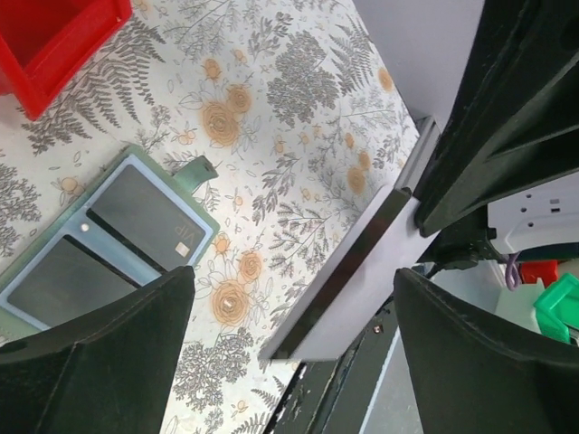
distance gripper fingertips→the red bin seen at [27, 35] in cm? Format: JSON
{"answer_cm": 26.7}

